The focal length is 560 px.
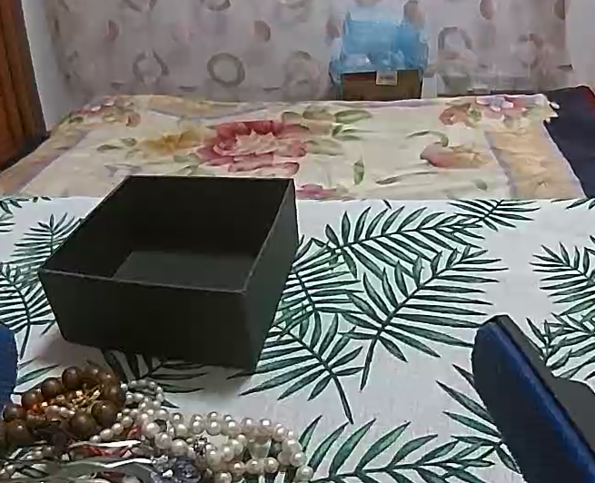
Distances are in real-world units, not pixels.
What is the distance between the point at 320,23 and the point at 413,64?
1.350 ft

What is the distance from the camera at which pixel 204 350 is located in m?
0.306

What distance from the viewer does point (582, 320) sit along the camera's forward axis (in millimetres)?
314

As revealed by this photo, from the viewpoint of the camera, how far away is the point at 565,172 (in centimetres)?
108.7

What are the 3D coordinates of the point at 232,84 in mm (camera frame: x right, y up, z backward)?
(-269, 649, -2252)

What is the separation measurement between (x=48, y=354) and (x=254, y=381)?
133 mm

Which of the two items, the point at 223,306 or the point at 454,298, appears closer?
the point at 223,306

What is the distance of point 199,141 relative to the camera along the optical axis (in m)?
1.371

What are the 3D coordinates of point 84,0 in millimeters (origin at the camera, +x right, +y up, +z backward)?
(-899, 1013, -2097)

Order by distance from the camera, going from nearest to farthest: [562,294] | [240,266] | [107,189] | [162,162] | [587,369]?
[587,369], [562,294], [240,266], [107,189], [162,162]

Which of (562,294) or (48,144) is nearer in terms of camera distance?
(562,294)

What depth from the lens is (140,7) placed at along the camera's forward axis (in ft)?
6.909

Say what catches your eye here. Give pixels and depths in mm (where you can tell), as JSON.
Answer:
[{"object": "black box", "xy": [177, 269], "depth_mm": 395}, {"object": "white pearl string", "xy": [250, 459]}]

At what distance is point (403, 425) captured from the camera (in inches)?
10.55

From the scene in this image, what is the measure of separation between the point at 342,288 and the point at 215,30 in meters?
2.012

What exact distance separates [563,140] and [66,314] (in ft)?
4.013

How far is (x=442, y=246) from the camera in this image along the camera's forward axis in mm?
399

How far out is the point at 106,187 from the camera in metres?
1.143
